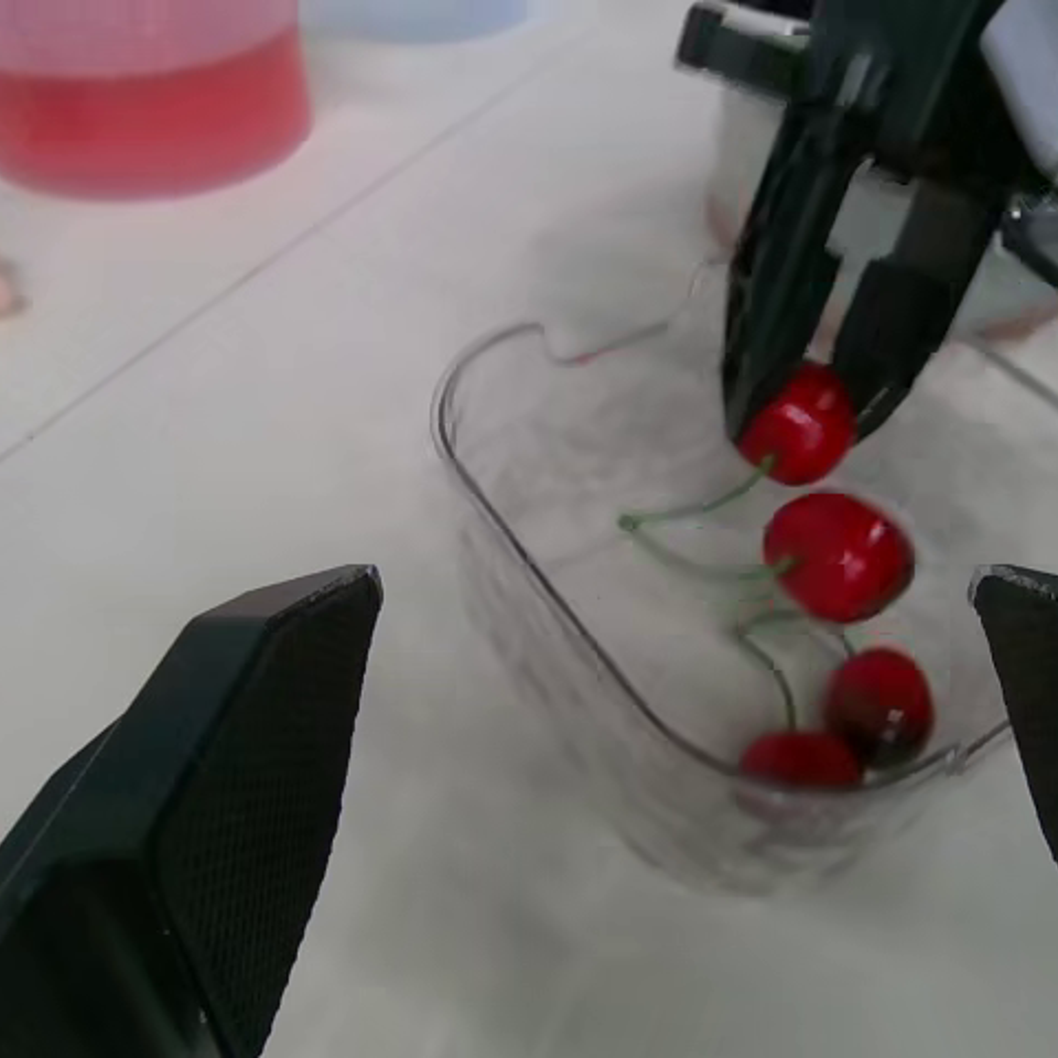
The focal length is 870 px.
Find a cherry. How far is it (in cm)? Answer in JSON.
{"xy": [845, 560], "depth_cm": 18.6}
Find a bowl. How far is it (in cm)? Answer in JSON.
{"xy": [657, 662], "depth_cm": 24.9}
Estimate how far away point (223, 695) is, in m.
0.065
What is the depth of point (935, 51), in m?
0.151
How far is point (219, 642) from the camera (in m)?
0.071
